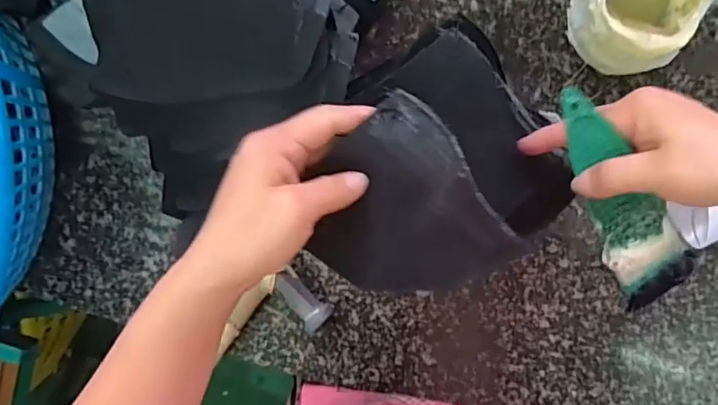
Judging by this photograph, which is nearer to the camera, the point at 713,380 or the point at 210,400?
the point at 713,380

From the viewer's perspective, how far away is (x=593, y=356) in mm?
431

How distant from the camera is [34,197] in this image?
44.3cm

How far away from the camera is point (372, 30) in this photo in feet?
1.394

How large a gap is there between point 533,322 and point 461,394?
9.1 centimetres

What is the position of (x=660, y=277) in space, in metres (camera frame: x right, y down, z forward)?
(0.175, 0.044, 0.295)

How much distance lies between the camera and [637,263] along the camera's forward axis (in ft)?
0.976

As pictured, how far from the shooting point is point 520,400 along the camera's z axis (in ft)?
1.470

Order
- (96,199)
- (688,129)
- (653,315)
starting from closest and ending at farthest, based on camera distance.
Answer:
(688,129), (653,315), (96,199)

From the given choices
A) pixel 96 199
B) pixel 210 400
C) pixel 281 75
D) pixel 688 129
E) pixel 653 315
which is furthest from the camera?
pixel 210 400

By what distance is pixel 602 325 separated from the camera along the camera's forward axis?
1.395ft

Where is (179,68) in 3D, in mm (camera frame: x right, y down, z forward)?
(-126, -95, 386)

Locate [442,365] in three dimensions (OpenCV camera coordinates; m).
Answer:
(0.074, 0.143, 0.458)

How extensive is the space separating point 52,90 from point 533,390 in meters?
0.483

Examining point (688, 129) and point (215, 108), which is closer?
point (688, 129)

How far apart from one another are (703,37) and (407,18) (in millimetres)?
224

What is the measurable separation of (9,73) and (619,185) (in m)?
0.419

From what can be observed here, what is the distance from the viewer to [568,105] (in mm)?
286

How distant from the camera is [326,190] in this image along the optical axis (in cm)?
28.0

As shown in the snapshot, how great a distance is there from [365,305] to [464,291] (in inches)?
3.43

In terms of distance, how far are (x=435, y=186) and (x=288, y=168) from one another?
0.086 metres

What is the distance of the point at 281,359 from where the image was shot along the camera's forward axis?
48.8cm

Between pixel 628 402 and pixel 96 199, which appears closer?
pixel 628 402
